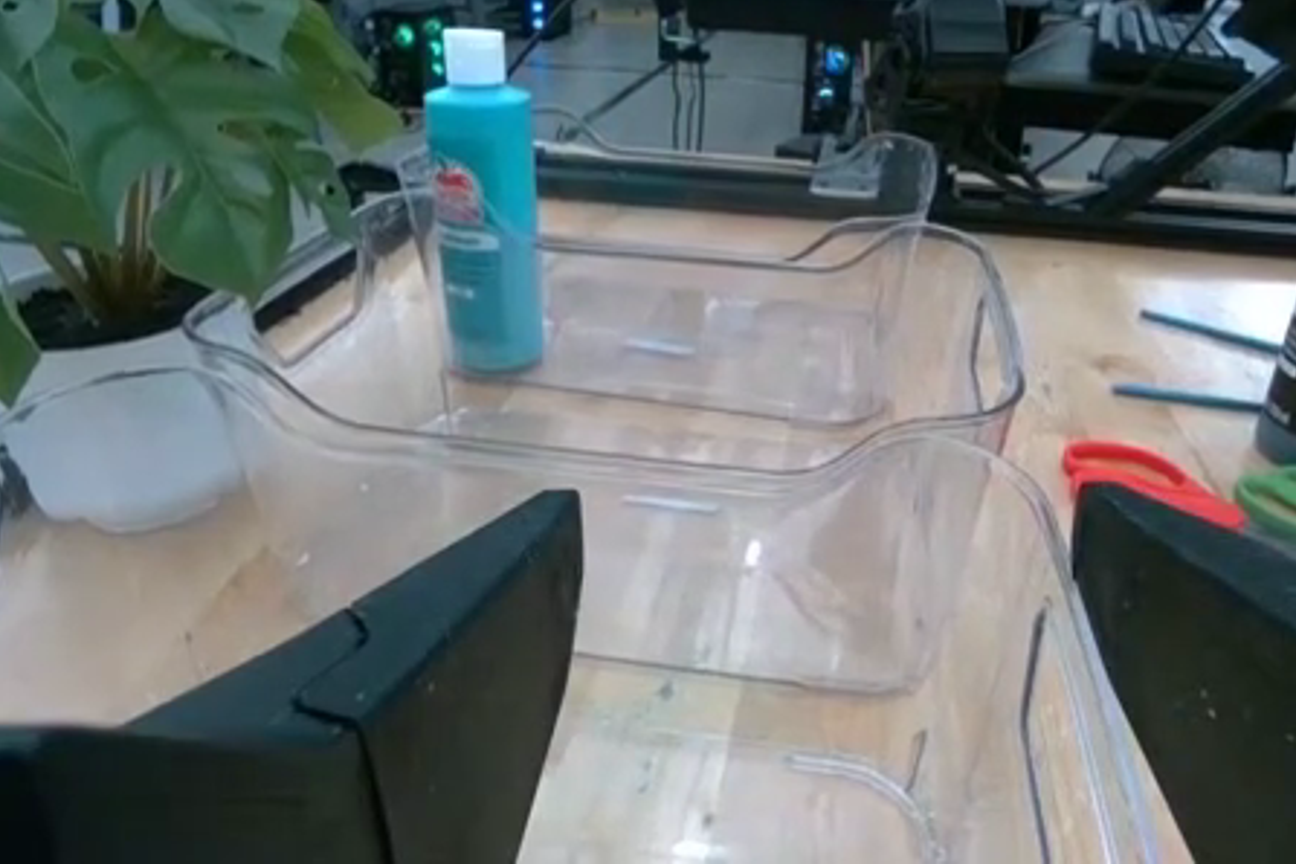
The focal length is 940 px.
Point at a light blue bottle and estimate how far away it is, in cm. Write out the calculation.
Location: (479, 126)
Endpoints: (470, 31), (501, 372)
Size in the image = √((501 − 470)² + (372 − 31)²) = 342 px
True size ≈ 16.5 cm
Depth = focal length × true size ÷ size in the image = 940 × 16.5 ÷ 342 = 45.4 cm
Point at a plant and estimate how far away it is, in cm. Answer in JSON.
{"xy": [120, 137], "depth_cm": 25.4}
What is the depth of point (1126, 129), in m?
1.03
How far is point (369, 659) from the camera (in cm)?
6.6
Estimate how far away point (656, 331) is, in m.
0.50
